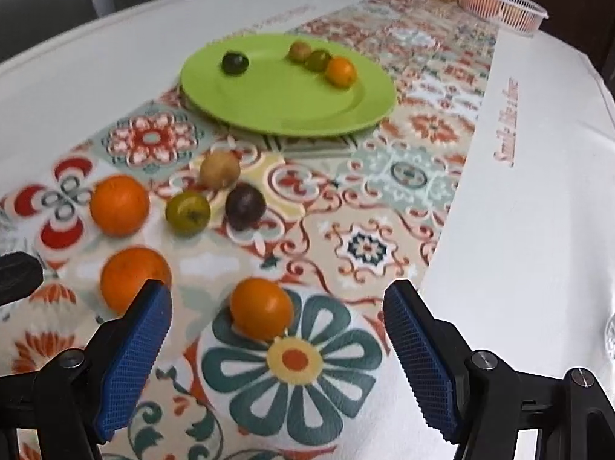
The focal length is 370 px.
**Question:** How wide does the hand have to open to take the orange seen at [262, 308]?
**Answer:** My estimate is 1.3 in.

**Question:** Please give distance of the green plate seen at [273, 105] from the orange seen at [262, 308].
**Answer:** Looks like 8.7 in.

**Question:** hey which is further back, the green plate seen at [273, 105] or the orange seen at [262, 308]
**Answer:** The green plate.

